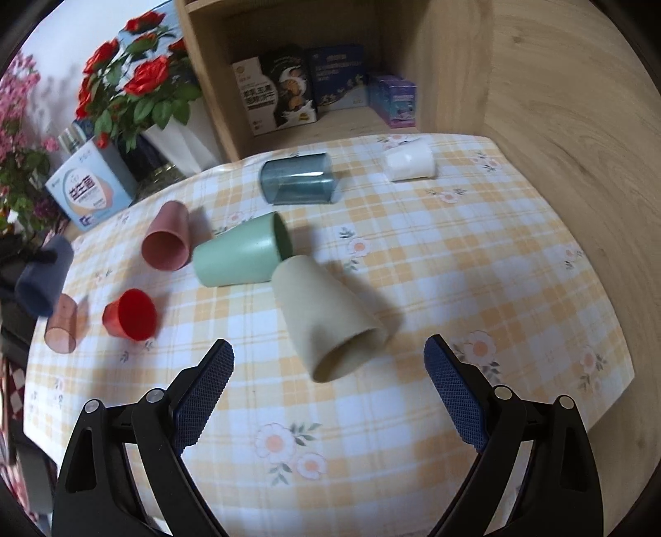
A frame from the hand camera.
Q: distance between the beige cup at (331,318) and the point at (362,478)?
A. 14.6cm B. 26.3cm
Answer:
A. 14.6cm
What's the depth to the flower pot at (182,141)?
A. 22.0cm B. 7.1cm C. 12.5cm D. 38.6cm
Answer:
D. 38.6cm
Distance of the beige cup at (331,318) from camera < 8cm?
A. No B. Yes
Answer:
A. No
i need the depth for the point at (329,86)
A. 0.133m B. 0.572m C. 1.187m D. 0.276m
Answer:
B. 0.572m
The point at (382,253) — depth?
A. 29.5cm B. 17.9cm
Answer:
A. 29.5cm
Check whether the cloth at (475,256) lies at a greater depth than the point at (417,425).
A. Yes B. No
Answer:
A. Yes
